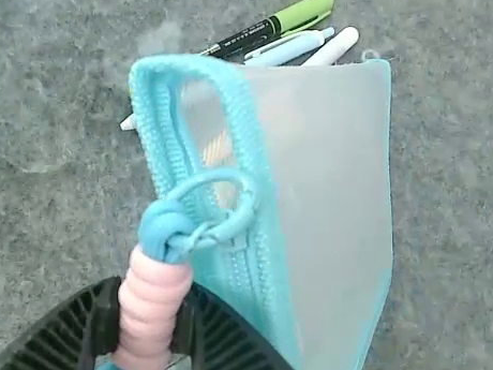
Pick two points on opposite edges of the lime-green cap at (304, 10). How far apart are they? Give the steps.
True size: about 1.6 cm
Endpoints: (300, 1), (311, 25)
Size in pixels = sqrt((311 - 300)^2 + (25 - 1)^2) = 26 px
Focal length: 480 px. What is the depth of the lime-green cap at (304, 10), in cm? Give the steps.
Distance from the camera = focal length * true size / size in pixels = 480 * 1.6 / 26 = 29.5 cm
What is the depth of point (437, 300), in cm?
30.4
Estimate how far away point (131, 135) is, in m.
0.28
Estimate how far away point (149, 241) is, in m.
0.11
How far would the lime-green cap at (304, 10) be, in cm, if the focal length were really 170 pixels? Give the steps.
Distance from the camera = focal length * true size / size in pixels = 170 * 1.6 / 26 = 10.5 cm
